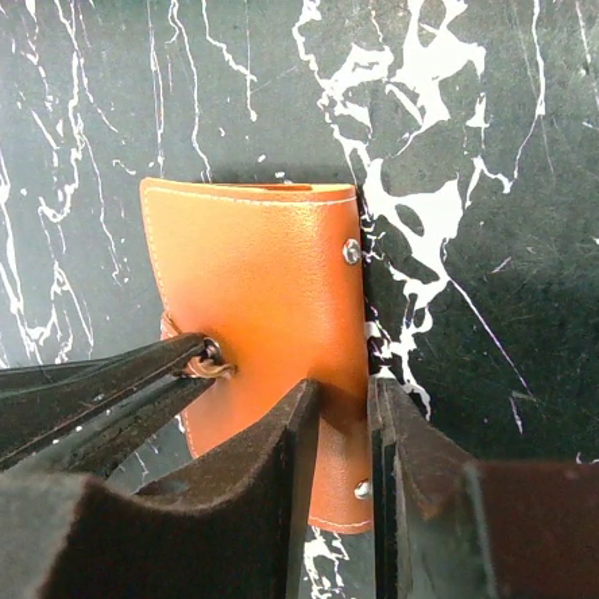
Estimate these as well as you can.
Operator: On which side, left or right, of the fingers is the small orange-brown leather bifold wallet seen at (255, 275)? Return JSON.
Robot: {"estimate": "left"}
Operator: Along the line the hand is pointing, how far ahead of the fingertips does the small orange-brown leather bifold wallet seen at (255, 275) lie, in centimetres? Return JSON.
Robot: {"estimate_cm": 2.2}
